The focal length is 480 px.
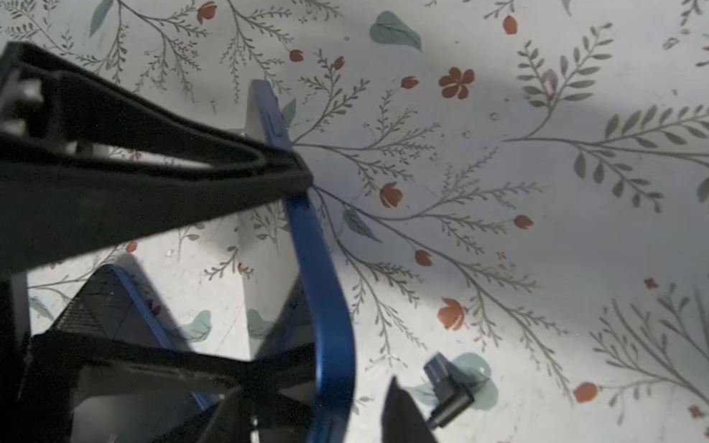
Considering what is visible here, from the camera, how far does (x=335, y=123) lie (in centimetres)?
24.7

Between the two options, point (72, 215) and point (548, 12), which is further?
point (548, 12)

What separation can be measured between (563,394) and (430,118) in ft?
0.388

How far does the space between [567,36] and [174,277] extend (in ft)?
0.735

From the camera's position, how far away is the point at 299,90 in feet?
0.846

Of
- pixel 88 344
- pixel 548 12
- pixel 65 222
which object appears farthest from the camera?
pixel 548 12

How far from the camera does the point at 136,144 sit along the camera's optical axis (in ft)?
0.371

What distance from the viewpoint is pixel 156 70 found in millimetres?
295

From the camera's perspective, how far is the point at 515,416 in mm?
198

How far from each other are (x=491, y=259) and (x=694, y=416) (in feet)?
0.259

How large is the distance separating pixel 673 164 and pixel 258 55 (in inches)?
8.21

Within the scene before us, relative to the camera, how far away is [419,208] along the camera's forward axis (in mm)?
225

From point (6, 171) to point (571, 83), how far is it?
8.37 inches

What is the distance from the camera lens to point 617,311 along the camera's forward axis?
19.4cm

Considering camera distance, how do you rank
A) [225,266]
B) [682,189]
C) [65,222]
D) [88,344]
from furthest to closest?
[225,266] > [682,189] > [88,344] > [65,222]

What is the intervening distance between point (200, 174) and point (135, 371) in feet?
0.283

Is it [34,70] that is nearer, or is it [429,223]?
[34,70]

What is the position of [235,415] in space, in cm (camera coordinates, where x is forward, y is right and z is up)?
(8.7, -2.1, -3.0)

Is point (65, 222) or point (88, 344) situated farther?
point (88, 344)

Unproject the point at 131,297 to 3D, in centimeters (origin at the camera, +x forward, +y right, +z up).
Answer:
(25.3, -11.7, -3.6)

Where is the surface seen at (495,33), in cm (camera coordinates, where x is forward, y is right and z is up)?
(23.0, 6.8, 8.6)

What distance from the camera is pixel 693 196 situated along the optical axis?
0.193m

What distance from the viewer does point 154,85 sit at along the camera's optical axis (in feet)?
0.958
